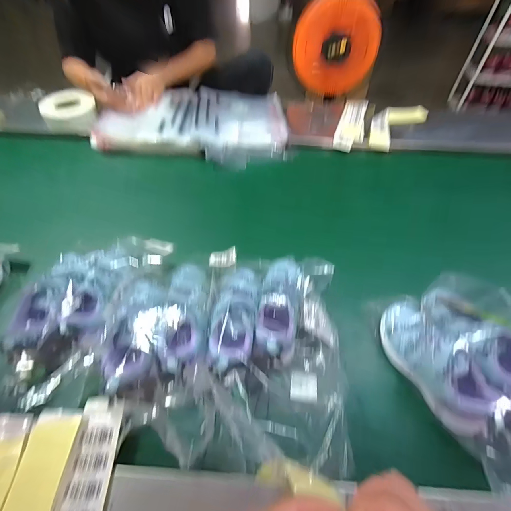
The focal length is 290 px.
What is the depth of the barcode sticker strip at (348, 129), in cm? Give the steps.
Endpoints: (355, 100), (345, 152)
True size: about 16.3 cm
Size in the image = sqrt((355 - 345)^2 + (152 - 100)^2) = 53 px
Depth = focal length * true size / size in the image = 290 * 16.3 / 53 = 89.2 cm
